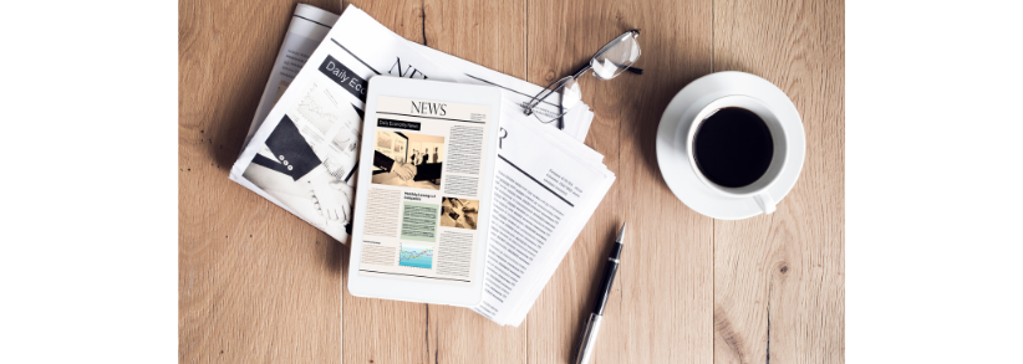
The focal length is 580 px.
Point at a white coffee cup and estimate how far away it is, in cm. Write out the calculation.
Position in the image: (775, 159)
Edges: (721, 97), (772, 211)
Span in pixels = √((772 - 721)² + (211 - 97)²) = 125 px
Real span ≈ 10.8 cm
Depth = focal length · real span / span in pixels = 580 · 10.8 / 125 = 50.1 cm
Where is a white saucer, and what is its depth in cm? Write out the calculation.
Position in the image: (681, 126)
Edges: (672, 191), (780, 90)
Span in pixels = √((780 - 672)² + (191 - 90)²) = 148 px
Real span ≈ 13.7 cm
Depth = focal length · real span / span in pixels = 580 · 13.7 / 148 = 53.7 cm
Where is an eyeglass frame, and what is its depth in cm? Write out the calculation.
Position in the image: (576, 76)
Edges: (527, 114), (639, 35)
Span in pixels = √((639 - 527)² + (114 - 35)²) = 137 px
Real span ≈ 13.2 cm
Depth = focal length · real span / span in pixels = 580 · 13.2 / 137 = 55.9 cm
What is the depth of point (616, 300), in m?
0.571
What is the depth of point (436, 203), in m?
0.549
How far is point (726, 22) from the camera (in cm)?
56.2
